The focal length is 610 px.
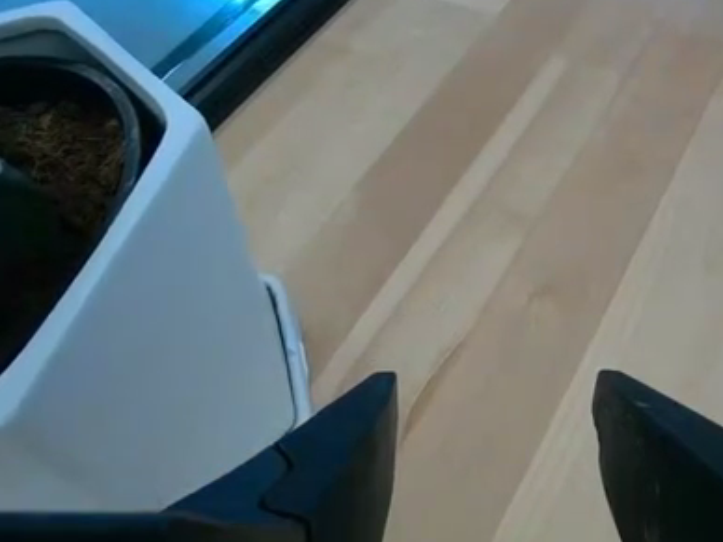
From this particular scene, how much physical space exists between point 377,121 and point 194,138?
0.686ft

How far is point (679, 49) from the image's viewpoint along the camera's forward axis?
33.2cm

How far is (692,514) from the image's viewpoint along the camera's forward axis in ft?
0.221

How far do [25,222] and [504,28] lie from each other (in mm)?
306

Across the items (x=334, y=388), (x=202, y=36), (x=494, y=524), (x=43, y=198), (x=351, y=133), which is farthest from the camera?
(x=202, y=36)

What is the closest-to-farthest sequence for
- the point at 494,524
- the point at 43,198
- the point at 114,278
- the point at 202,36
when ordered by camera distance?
the point at 114,278 → the point at 43,198 → the point at 494,524 → the point at 202,36

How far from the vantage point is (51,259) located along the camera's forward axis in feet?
0.525

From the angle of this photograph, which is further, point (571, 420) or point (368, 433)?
point (571, 420)

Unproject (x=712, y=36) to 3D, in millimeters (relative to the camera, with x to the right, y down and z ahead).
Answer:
(205, -138, 334)

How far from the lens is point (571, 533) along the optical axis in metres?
0.201

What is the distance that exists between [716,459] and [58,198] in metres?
0.160

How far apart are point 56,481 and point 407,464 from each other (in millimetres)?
129

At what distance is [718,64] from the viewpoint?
0.320 meters

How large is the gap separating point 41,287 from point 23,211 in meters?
0.020

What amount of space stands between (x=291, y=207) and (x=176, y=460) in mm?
168

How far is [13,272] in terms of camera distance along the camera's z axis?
156 millimetres

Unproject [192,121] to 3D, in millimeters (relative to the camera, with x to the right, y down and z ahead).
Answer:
(-38, -34, 146)

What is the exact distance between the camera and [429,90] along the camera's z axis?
0.349m

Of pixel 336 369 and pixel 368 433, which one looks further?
pixel 336 369

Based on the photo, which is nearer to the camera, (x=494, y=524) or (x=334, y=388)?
(x=494, y=524)

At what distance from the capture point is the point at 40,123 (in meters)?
0.187

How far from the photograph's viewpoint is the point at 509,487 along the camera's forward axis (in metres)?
0.214

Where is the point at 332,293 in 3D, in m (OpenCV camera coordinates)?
(-0.012, 0.010, 0.280)
